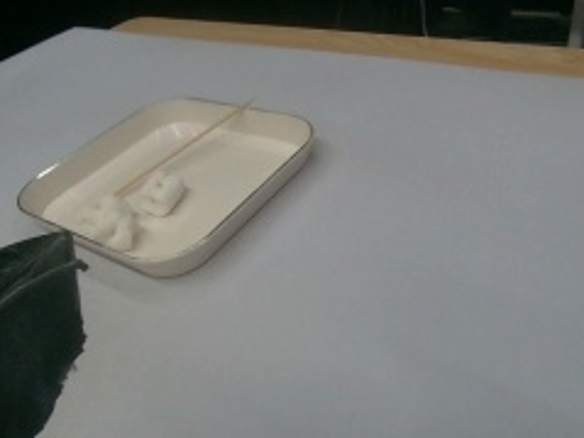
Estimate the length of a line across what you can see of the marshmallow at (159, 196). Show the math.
True size ≈ 2.7 cm
Edges: (151, 214), (170, 175)
Size in the image = √((170 - 151)² + (214 - 175)²) = 43 px
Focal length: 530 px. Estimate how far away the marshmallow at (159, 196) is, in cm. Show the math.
Depth = focal length × true size / size in the image = 530 × 2.7 / 43 = 33.3 cm
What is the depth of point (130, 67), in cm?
52.4
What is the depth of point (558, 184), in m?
0.280
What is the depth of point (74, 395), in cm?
22.9
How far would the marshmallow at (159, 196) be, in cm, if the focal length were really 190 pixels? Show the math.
Depth = focal length × true size / size in the image = 190 × 2.7 / 43 = 11.9 cm
